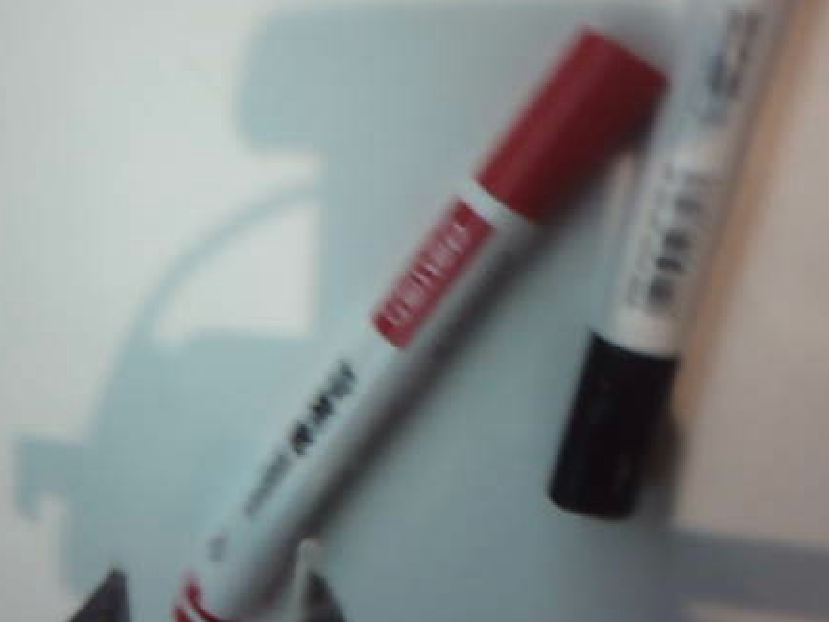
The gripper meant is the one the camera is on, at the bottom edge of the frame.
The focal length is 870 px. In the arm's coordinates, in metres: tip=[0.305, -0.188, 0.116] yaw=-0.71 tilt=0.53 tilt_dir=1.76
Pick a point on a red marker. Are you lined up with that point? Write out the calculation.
Red marker: at (426, 323)
Going straight down, the gripper lands at: (418, 396)
Offset right in the picture: about 0.002 m
Offset up in the picture: about 0.015 m
Picture right, in the arm's axes = (cos(yaw), sin(yaw)) = (cos(-0.71), sin(-0.71)) = (0.758, -0.652)
Picture up, in the arm's axes = (-sin(yaw), cos(yaw)) = (0.652, 0.758)
Move = offset right * picture right + offset up * picture up = 0.002 * (0.758, -0.652) + 0.015 * (0.652, 0.758) = (0.011, 0.010) m
New position = tip + move = (0.305, -0.188) + (0.011, 0.010) = (0.316, -0.178) m
Distance to move = sqrt(0.011^2 + 0.010^2) = 0.015 m
Lined up (within 0.02 m)? 0.015 < 0.02, so yes
